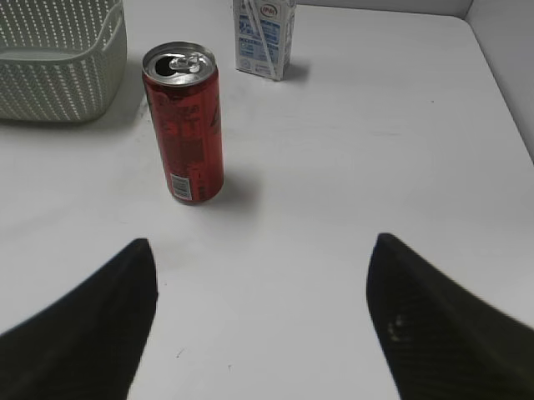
The can near (180, 71) width? Give it in inches. Roughly is fine. Write numbers in words.
Two inches.

How far back from the lens is the basket? Give it in inches. Roughly is fine. Write numbers in words.
Twenty-one inches.

How long is it, the can near (180, 71)? Give it in inches. Roughly is fine. Write numbers in words.
Six inches.

Please determine how far apart the basket near (62, 46) and the can near (180, 71) are. Give it in inches. Roughly is fine. Write numbers in words.
Thirteen inches.

